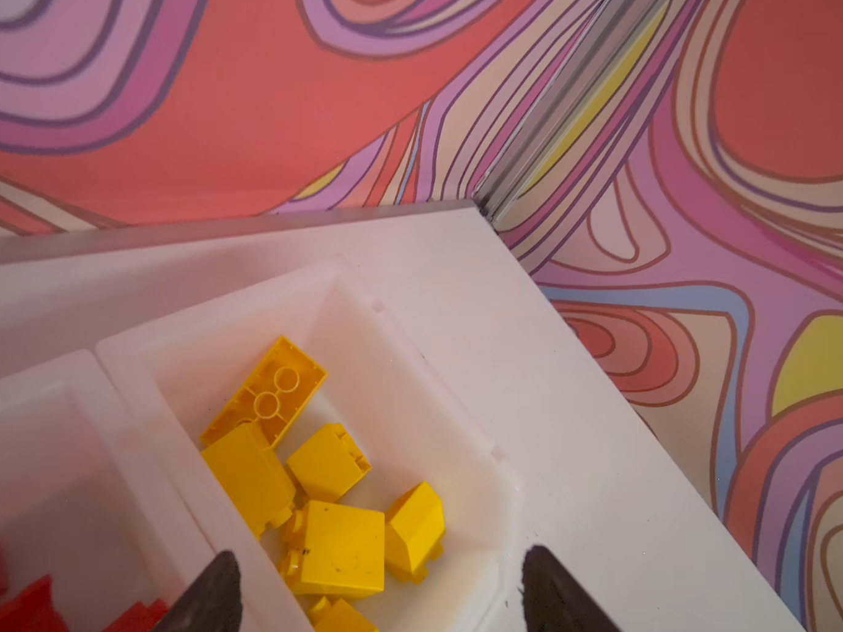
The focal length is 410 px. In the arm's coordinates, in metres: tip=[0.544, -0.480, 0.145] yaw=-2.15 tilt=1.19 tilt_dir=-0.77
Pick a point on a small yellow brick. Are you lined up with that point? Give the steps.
Small yellow brick: at (330, 466)
Where the gripper would land if lowered straight down: (308, 614)
Gap right in the image ≈ 0.023 m
Gap up in the image ≈ 0.070 m
Image right, in the arm's axes = (cos(yaw), sin(yaw)) = (cos(-2.15), sin(-2.15)) = (-0.547, -0.837)
Image up, in the arm's axes = (-sin(yaw), cos(yaw)) = (0.837, -0.547)
Move = gap right × image right + gap up × image up = 0.023 × (-0.547, -0.837) + 0.070 × (0.837, -0.547) = (0.046, -0.058) m
New position = tip + move = (0.544, -0.480) + (0.046, -0.058) = (0.590, -0.538) m
Distance to move = √(0.046² + (-0.058)²) = 0.074 m
Lined up (within 0.02 m)? 0.074 ≥ 0.02, so no
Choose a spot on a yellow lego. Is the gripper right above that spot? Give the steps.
Yellow lego: at (285, 382)
Where the gripper would land if lowered straight down: (308, 614)
Gap right in the image ≈ -0.009 m
Gap up in the image ≈ 0.103 m
Image right, in the arm's axes = (cos(yaw), sin(yaw)) = (cos(-2.15), sin(-2.15)) = (-0.547, -0.837)
Image up, in the arm's axes = (-sin(yaw), cos(yaw)) = (0.837, -0.547)
Move = gap right × image right + gap up × image up = -0.009 × (-0.547, -0.837) + 0.103 × (0.837, -0.547) = (0.091, -0.049) m
New position = tip + move = (0.544, -0.480) + (0.091, -0.049) = (0.635, -0.529) m
Distance to move = √(0.091² + (-0.049)²) = 0.103 m
Lined up (within 0.02 m)? 0.103 ≥ 0.02, so no
